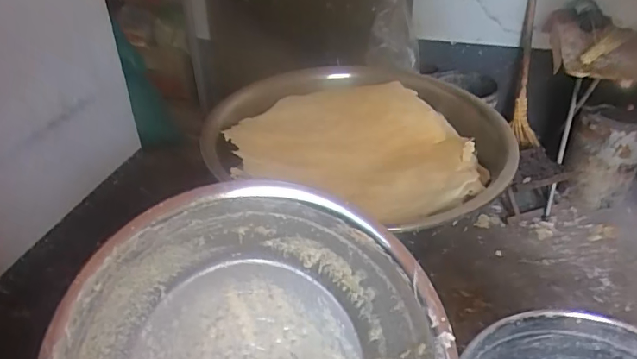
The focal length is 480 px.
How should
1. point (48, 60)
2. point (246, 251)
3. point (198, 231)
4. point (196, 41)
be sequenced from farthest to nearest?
1. point (196, 41)
2. point (48, 60)
3. point (246, 251)
4. point (198, 231)

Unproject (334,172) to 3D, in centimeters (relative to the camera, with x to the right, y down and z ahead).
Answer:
(3.6, -1.7, 109.8)

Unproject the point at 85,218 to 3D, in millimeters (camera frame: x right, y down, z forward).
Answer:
(-612, 103, 1269)

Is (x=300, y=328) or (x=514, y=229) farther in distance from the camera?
(x=514, y=229)

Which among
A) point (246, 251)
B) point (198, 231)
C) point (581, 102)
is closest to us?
point (198, 231)

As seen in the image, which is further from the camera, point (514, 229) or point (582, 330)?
point (514, 229)

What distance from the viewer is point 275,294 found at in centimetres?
87.4

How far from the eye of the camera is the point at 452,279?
168.9cm

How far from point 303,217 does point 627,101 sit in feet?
4.541

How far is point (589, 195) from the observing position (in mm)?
1949

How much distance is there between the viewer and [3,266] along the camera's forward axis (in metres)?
1.000

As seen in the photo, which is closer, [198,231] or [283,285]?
[198,231]

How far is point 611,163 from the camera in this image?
1837mm

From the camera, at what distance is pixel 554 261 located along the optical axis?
69.32 inches

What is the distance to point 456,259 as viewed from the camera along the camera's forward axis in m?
1.733

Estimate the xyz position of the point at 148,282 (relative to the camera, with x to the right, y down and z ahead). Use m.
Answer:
(-0.274, 0.166, 0.779)

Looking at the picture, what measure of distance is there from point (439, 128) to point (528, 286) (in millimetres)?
854

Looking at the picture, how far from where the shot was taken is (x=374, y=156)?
1119 millimetres

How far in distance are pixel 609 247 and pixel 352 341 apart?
4.492 ft

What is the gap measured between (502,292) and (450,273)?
0.183 m

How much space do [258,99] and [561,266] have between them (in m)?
1.257

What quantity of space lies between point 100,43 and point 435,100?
856 millimetres

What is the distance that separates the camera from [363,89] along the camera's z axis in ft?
4.211
